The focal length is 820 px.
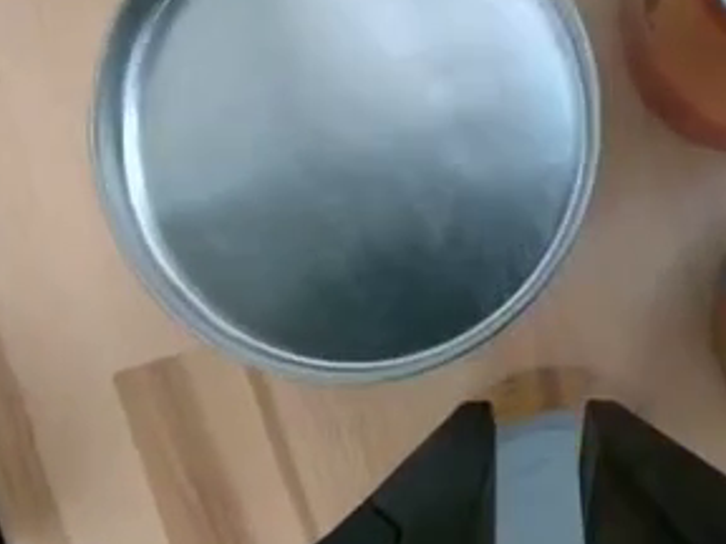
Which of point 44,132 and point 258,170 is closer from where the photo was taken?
point 258,170

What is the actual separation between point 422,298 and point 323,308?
13 millimetres

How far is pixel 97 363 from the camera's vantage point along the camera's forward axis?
275 mm

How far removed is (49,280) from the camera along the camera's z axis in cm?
27.7

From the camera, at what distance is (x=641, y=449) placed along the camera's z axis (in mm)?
85

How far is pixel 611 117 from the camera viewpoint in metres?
0.23

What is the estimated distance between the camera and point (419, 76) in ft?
0.35

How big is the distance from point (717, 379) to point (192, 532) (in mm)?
173

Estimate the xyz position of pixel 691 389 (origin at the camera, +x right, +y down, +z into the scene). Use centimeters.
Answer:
(9.9, 3.5, 23.5)

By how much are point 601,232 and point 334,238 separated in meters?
0.15

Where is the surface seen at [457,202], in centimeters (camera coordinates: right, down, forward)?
(1.3, -0.9, 10.6)

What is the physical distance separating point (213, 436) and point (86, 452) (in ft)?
0.14

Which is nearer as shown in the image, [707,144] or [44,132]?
[707,144]

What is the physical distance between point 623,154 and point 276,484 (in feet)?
0.49

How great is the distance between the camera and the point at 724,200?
0.755ft

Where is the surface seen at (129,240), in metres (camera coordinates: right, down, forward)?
(-0.031, -0.004, 0.116)

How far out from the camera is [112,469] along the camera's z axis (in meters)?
0.28

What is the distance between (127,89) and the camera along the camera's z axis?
0.12 m

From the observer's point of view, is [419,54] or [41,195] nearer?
[419,54]

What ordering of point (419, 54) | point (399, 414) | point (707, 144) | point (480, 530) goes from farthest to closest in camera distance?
1. point (399, 414)
2. point (707, 144)
3. point (419, 54)
4. point (480, 530)

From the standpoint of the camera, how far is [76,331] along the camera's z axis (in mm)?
276

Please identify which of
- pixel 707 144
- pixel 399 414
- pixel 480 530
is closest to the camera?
pixel 480 530
